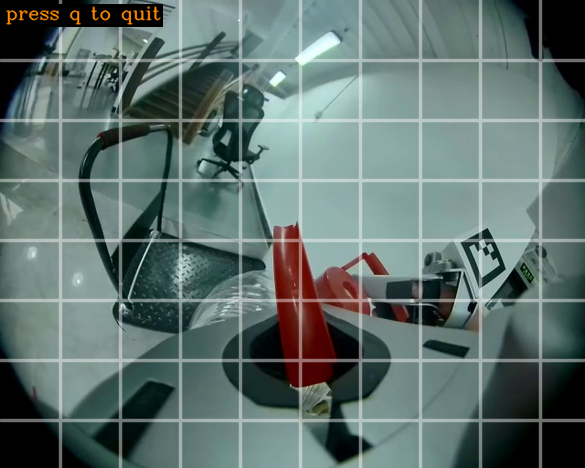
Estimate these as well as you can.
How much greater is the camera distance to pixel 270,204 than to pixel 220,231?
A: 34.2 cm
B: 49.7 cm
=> B: 49.7 cm
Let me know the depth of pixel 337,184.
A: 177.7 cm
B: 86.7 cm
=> B: 86.7 cm
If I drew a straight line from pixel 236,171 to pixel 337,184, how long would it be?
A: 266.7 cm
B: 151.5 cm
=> B: 151.5 cm
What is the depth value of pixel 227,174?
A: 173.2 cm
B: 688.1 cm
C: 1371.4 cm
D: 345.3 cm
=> A: 173.2 cm
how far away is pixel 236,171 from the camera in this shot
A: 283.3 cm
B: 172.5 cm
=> B: 172.5 cm
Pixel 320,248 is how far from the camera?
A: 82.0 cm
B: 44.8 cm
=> A: 82.0 cm
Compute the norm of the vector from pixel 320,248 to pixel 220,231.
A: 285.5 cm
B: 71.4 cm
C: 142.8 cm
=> B: 71.4 cm
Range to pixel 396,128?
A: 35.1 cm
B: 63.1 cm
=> B: 63.1 cm
